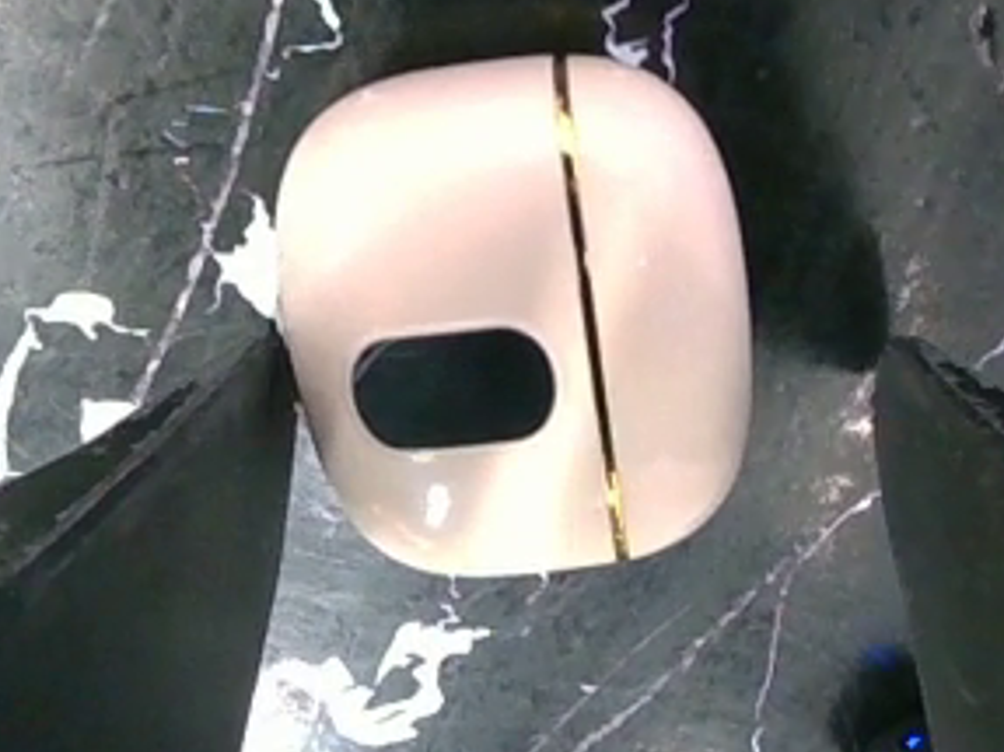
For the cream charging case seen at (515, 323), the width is 0.043 m.
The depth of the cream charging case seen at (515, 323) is 0.124 m.
